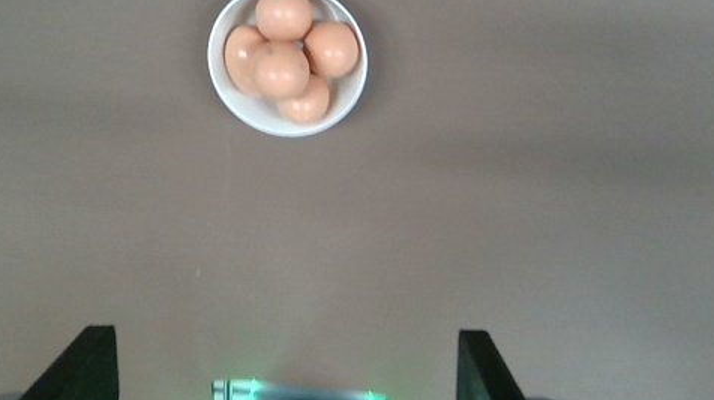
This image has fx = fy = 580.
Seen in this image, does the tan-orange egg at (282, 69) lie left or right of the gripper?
left
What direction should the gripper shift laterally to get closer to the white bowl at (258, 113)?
left
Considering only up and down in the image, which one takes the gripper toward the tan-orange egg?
up
